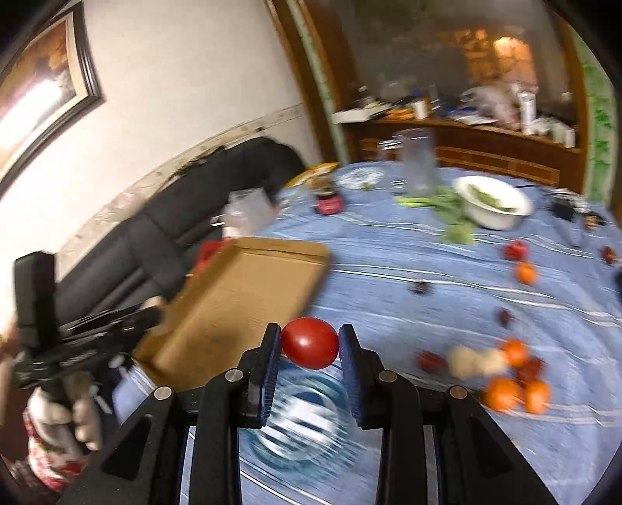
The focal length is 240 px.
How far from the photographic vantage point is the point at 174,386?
0.885 feet

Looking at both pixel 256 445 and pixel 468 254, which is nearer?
pixel 256 445

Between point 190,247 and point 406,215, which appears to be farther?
point 190,247

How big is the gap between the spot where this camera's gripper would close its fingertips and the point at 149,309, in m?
0.159

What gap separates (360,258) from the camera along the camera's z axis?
0.372m

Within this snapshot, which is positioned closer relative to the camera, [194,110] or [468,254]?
[468,254]

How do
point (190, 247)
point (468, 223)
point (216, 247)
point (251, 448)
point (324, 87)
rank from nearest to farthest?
1. point (251, 448)
2. point (468, 223)
3. point (216, 247)
4. point (190, 247)
5. point (324, 87)

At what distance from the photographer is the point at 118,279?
876 mm

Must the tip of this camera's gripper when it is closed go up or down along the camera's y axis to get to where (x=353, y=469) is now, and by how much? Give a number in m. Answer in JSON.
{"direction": "down", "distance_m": 0.148}

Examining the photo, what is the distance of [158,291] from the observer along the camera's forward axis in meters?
0.975

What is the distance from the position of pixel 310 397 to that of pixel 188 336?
22.3 centimetres

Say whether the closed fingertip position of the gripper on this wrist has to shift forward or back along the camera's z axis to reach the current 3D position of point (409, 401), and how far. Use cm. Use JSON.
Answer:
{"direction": "back", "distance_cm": 6.7}

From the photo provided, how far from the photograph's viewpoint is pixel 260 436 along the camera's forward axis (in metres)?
0.207

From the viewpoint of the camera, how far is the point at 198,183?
1077 millimetres

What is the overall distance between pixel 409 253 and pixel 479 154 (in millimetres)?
727

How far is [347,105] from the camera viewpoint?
1095 millimetres

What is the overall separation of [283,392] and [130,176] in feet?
4.359

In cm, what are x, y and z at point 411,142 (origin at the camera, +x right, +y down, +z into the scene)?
(19.7, -23.7, 37.7)

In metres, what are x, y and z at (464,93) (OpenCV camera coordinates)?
(0.683, -0.760, 0.651)

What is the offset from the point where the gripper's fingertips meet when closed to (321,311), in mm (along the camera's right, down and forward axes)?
(18, 23, 190)

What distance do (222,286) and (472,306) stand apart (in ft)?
1.292

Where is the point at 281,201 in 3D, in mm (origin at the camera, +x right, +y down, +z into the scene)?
(-125, -316, 1105)

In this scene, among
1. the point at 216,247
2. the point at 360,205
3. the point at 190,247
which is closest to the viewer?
the point at 360,205

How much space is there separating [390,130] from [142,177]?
130.4cm

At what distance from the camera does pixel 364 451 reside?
0.555ft

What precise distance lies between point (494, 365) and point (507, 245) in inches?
8.91

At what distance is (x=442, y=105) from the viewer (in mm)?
763
